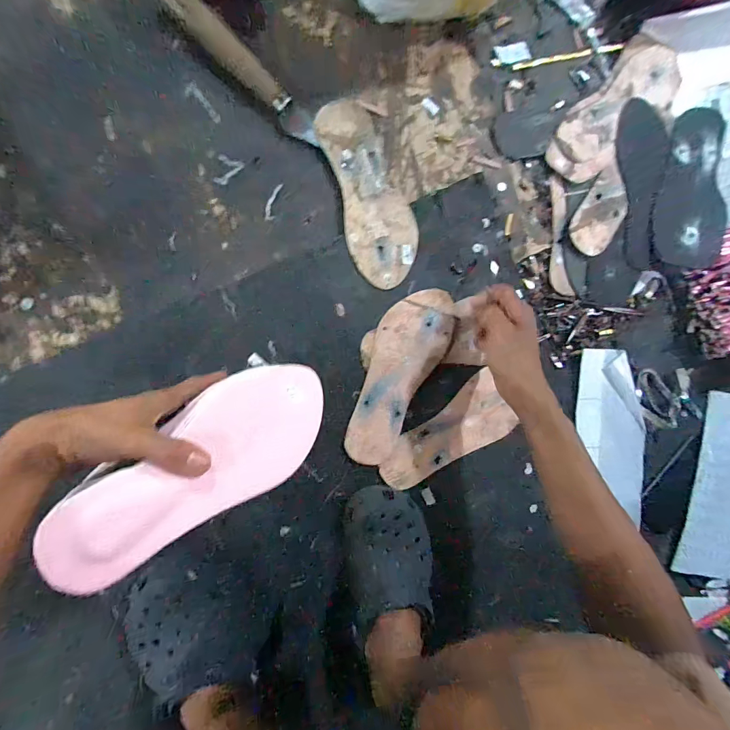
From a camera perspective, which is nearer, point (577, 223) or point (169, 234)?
point (169, 234)

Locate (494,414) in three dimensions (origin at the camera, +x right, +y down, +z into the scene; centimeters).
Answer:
(17.8, 6.9, 51.8)

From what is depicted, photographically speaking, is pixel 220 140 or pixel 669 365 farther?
pixel 669 365

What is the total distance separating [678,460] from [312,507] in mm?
555

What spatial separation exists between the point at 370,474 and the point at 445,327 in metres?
0.214

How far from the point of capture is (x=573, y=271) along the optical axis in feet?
1.757

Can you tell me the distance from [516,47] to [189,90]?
429 mm

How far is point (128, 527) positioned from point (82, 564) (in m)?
0.036

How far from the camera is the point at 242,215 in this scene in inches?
18.10

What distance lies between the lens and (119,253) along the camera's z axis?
0.439 meters

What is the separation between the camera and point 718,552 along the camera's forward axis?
614 millimetres

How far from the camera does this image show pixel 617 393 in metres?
0.555

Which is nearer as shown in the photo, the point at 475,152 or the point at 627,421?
the point at 475,152

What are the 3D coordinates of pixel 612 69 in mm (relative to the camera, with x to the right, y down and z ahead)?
(360, -429, 547)

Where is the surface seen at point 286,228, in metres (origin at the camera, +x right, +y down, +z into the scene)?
(-0.097, -0.169, 0.465)

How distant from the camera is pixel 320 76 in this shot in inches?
18.08

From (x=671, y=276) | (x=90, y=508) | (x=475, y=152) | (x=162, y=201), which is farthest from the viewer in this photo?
(x=671, y=276)

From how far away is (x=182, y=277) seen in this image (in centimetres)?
45.1

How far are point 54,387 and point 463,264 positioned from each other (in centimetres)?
51.7

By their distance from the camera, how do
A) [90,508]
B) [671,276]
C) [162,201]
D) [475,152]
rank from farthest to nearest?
1. [671,276]
2. [475,152]
3. [162,201]
4. [90,508]

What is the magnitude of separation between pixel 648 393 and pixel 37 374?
2.665 ft

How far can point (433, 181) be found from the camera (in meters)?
0.493

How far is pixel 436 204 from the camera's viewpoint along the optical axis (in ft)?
1.608
